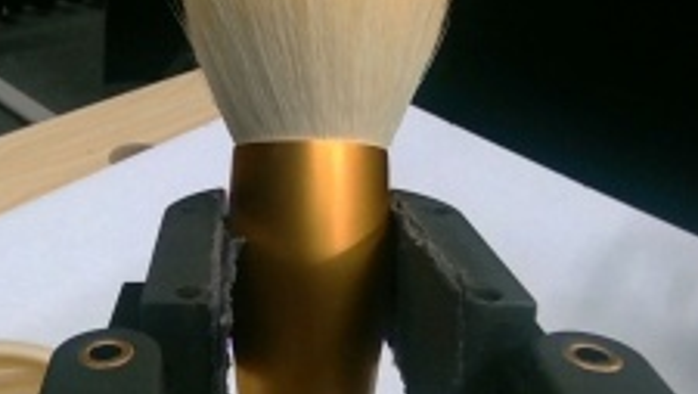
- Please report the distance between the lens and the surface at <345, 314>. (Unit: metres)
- 0.089m
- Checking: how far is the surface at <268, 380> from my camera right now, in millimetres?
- 87mm
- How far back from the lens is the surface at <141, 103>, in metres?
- 0.554m
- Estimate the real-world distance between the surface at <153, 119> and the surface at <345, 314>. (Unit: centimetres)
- 48.1cm
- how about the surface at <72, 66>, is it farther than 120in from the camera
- No
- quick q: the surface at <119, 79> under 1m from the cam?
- No
